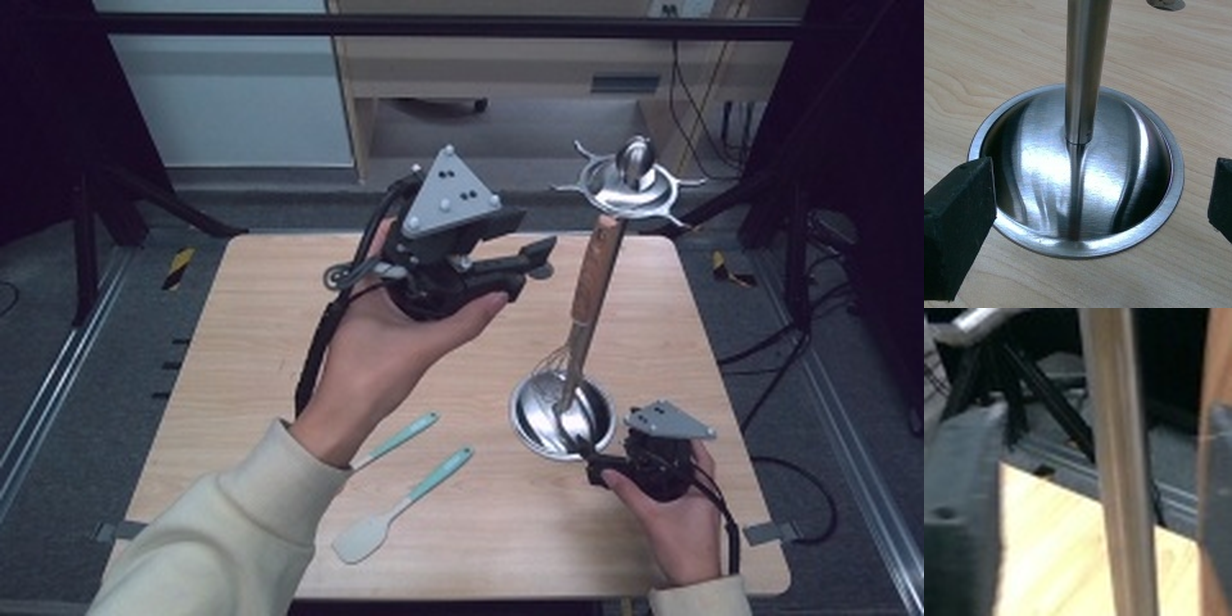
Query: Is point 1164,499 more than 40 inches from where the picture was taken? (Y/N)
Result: Y
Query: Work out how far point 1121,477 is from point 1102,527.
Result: 16.4 inches
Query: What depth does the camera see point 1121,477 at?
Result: 9.1 inches
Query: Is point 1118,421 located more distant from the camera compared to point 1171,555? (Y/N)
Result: N
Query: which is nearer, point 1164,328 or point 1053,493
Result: point 1053,493
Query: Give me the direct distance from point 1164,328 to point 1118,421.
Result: 49.9 inches
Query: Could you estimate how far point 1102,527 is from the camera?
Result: 25.3 inches
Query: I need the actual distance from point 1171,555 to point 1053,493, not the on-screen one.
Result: 5.6 inches
